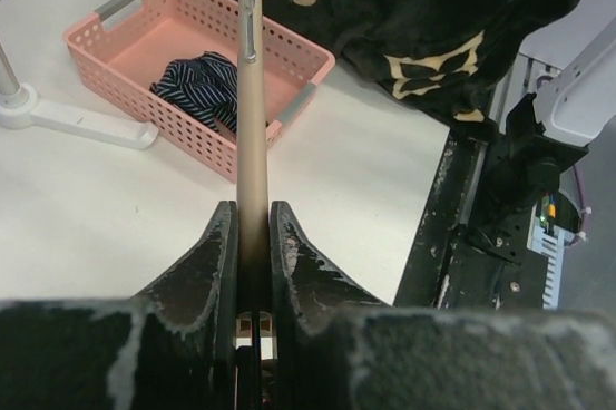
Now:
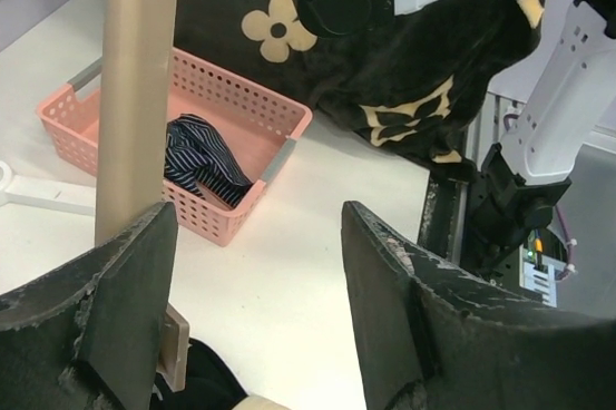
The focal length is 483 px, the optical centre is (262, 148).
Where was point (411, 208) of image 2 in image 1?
[426, 164]
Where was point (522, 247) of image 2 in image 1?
[535, 211]
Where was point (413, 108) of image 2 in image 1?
[439, 62]
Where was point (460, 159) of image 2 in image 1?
[482, 119]
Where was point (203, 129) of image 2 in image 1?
[225, 68]
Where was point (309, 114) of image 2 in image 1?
[331, 60]
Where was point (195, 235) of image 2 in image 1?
[209, 169]
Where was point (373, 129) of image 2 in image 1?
[396, 81]
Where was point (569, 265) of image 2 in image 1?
[580, 233]
